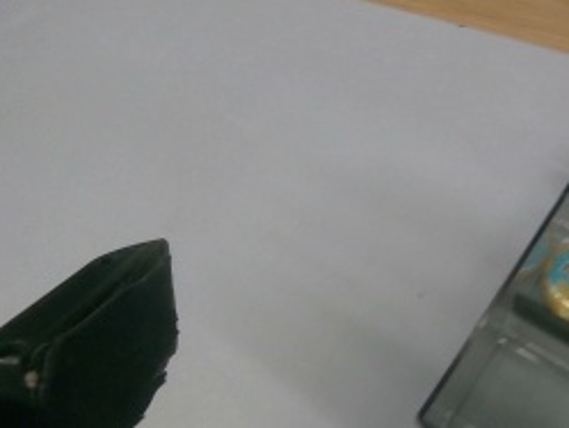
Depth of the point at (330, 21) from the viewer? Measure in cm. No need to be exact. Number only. 34
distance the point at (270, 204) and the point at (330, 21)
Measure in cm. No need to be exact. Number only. 15
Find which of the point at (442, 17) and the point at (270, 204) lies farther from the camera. point at (442, 17)
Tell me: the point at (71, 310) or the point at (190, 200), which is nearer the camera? point at (71, 310)
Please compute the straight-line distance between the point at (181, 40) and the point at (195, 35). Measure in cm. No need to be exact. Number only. 1
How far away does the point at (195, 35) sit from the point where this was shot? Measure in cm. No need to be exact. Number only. 38
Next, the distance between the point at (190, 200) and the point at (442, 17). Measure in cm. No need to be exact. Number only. 20
